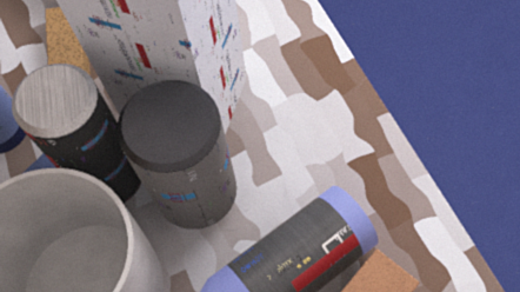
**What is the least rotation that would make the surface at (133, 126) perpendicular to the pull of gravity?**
0 deg.

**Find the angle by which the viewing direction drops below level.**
64 deg.

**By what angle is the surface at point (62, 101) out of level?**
0 deg.

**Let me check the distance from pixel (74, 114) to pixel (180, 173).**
0.073 m.

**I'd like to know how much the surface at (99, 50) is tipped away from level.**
90 deg.

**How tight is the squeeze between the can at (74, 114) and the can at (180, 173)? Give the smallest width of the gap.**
0.012 m.

